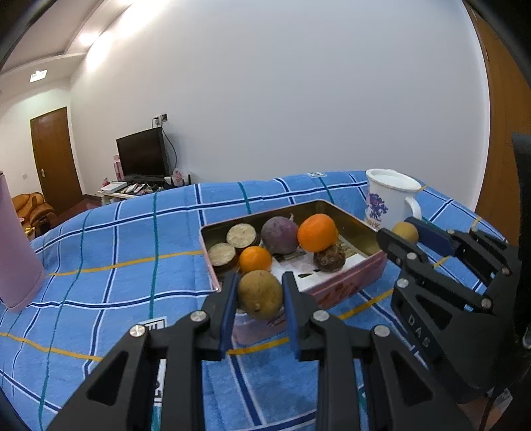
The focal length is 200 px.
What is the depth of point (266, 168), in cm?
133.1
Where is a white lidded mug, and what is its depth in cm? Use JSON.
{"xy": [392, 199], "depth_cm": 25.1}
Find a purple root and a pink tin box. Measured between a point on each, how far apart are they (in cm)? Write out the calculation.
Purple root: pixel (279, 234), depth ≈ 24.3 cm
Pink tin box: pixel (348, 282), depth ≈ 18.1 cm
Offset across the image ≈ 7.8 cm
Depth offset = 24.3 - 18.1 = 6.2 cm
Straight-line distance = √(offset across the image² + depth offset²) = √(7.8² + 6.2²) = 10.0 cm
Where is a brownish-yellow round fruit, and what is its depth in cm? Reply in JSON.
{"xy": [260, 293], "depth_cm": 10.3}
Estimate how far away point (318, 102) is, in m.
0.98
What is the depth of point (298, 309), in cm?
8.3
